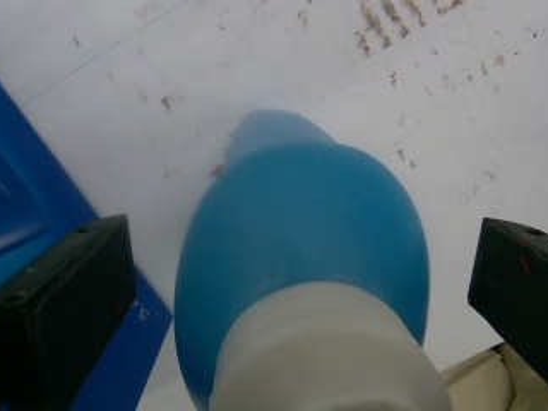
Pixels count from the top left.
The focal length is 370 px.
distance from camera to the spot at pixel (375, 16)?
roughly 22.2 cm

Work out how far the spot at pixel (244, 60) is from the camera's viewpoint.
roughly 21.3 cm

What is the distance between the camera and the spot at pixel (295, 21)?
roughly 21.2 cm

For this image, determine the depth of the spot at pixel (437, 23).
roughly 22.7 cm

